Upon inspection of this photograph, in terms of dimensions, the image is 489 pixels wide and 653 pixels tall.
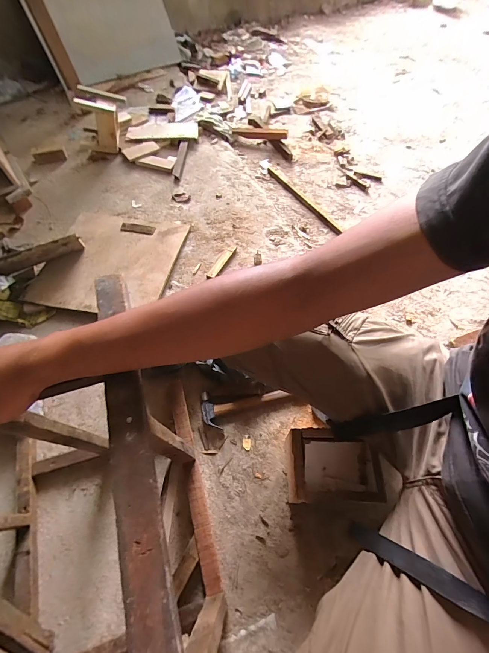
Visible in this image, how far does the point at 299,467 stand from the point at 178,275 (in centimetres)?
60.5

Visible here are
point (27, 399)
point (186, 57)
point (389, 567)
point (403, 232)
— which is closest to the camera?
point (403, 232)

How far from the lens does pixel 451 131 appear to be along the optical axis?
4.229 feet

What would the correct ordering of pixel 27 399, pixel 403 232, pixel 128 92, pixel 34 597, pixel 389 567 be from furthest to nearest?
pixel 128 92 > pixel 34 597 > pixel 389 567 > pixel 27 399 > pixel 403 232

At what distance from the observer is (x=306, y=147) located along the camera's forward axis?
48.97 inches

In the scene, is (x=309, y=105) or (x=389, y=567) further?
(x=309, y=105)

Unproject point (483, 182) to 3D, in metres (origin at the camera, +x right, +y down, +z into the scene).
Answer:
(0.148, -0.089, 0.186)

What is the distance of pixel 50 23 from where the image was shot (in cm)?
113.0

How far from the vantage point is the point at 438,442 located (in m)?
0.38

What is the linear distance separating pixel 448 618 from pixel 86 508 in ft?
1.96

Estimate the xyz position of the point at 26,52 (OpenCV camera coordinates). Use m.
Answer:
(-0.903, -1.134, 1.245)

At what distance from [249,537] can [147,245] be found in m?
0.80

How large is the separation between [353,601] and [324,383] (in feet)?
0.85

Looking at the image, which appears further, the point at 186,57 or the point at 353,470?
the point at 186,57

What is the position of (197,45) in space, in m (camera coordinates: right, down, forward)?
(-0.244, -1.454, 1.551)

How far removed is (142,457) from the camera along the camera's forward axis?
274 mm

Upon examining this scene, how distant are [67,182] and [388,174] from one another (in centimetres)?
119.9

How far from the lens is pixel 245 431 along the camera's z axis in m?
0.67

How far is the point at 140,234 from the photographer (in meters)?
0.94

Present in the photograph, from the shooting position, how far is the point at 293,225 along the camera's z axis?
102.9cm

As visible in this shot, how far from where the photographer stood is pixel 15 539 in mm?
570

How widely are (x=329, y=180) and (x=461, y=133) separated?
2.249 ft

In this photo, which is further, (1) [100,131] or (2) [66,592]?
(1) [100,131]
